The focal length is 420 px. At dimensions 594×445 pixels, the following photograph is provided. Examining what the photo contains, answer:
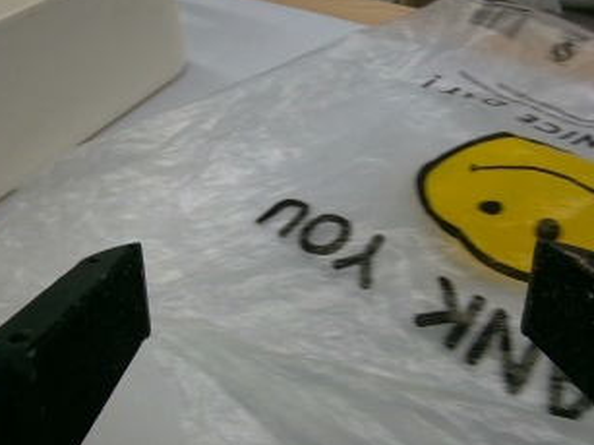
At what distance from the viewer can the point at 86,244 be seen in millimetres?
227

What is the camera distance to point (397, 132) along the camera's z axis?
268mm

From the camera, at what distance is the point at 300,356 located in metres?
0.179

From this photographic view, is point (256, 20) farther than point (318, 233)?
Yes

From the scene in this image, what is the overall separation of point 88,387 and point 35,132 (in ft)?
0.741

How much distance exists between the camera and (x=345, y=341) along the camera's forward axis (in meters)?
0.182

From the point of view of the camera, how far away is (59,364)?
0.205 ft

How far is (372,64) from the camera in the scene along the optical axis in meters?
0.328

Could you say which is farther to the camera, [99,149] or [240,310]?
[99,149]

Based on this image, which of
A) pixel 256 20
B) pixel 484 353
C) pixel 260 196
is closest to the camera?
pixel 484 353

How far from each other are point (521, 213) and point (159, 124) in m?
0.234

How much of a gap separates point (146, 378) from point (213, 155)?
143 millimetres

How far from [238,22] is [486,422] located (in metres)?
0.367

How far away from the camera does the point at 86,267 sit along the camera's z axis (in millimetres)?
78

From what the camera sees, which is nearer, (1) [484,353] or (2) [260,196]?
(1) [484,353]

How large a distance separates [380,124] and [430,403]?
174 mm

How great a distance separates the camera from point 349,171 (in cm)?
24.9

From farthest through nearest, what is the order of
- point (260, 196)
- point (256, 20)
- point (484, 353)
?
point (256, 20) → point (260, 196) → point (484, 353)

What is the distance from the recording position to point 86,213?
0.795 ft

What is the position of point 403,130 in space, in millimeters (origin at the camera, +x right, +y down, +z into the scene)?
(68, -59, 269)

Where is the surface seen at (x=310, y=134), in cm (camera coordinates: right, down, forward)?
(0.9, -5.8, 27.6)

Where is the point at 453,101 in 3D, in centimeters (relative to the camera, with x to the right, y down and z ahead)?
(10.7, -8.2, 28.6)

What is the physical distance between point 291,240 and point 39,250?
13.7 cm
